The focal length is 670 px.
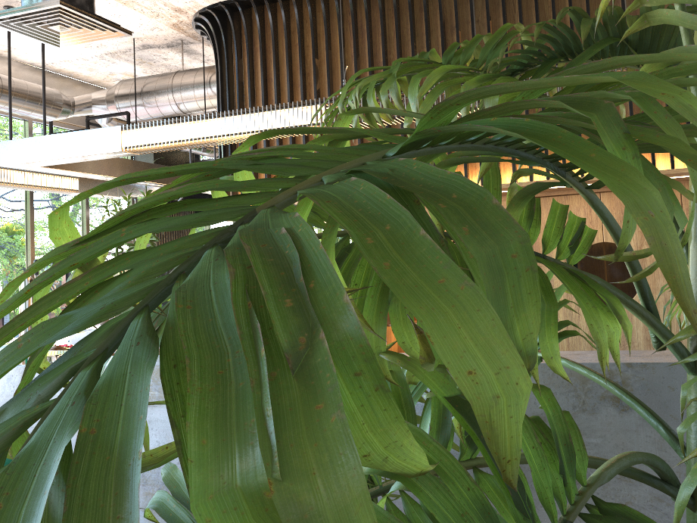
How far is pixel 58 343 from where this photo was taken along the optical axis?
5.63 meters

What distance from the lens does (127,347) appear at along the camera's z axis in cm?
37

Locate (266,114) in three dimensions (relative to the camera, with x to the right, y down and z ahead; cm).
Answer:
(-42, -76, 349)

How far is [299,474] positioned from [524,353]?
193mm

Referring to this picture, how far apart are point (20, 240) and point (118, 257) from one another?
9.42 meters

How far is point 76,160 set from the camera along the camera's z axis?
4.09 metres

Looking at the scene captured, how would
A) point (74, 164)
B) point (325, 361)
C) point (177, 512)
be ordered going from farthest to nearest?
point (74, 164) → point (177, 512) → point (325, 361)

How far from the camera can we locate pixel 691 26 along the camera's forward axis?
1.23 m

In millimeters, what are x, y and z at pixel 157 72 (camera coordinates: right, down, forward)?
(-2697, -2673, 9563)

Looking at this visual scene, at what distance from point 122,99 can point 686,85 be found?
331 inches

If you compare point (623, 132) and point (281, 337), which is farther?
point (623, 132)

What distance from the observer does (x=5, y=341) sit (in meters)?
0.48

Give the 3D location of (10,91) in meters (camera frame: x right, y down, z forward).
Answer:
(-3.46, -1.75, 7.08)

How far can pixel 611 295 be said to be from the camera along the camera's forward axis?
1.14 meters

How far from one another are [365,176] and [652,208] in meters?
0.19

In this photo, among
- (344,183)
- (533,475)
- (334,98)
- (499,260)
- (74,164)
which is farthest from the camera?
(74,164)

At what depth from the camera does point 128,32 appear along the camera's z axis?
444cm

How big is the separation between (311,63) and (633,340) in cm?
286

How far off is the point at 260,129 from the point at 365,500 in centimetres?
339

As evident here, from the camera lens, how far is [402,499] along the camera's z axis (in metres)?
1.27

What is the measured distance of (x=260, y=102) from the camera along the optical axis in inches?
188

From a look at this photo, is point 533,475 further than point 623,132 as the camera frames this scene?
Yes

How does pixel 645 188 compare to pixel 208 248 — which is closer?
pixel 645 188
